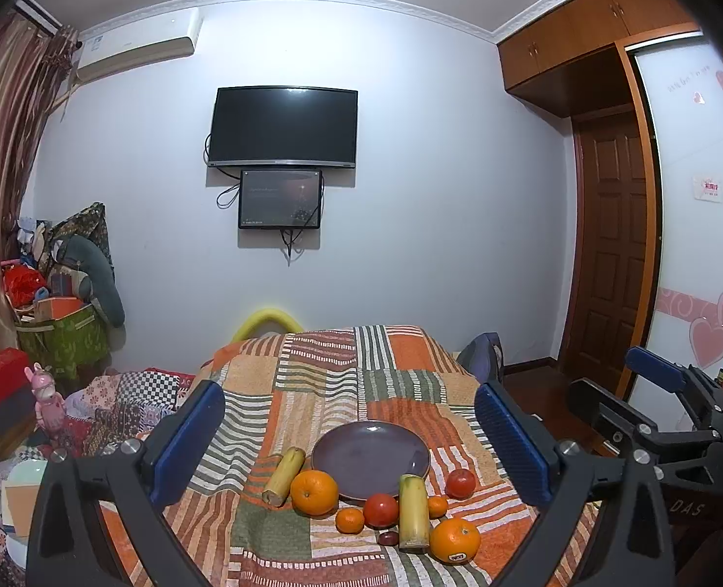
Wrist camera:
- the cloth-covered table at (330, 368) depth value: 736 mm
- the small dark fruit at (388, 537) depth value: 279 mm
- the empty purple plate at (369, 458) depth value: 451 mm
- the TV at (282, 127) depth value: 1263 mm
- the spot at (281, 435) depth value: 493 mm
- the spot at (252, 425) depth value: 527 mm
